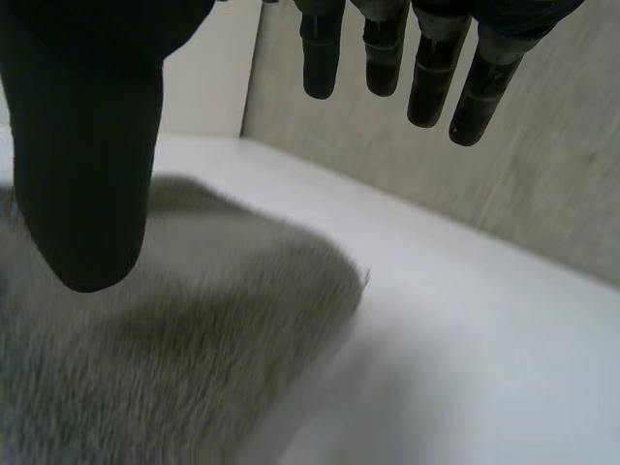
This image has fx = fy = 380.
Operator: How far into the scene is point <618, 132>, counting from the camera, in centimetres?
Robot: From the lens, point <618, 132> is about 51.4 cm away.
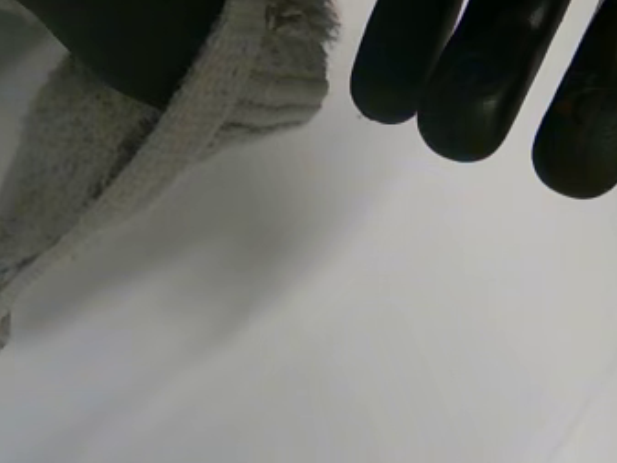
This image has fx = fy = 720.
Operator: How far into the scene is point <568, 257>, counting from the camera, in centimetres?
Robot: From the lens, point <568, 257> is about 36.7 cm away.
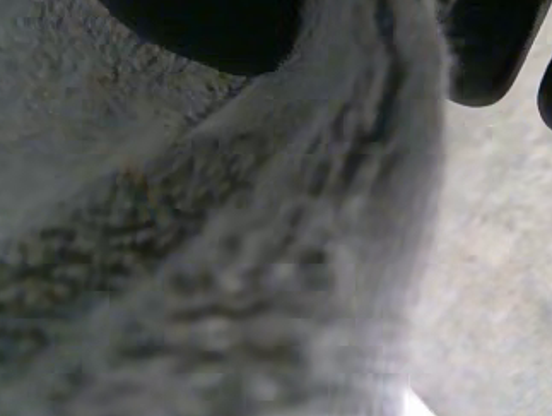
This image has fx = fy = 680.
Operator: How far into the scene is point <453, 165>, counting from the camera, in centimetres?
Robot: From the lens, point <453, 165> is about 66.3 cm away.
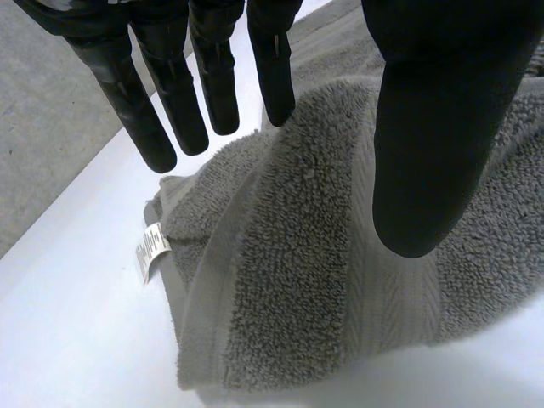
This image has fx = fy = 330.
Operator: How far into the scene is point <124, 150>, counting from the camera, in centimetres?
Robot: From the lens, point <124, 150> is about 58.8 cm away.
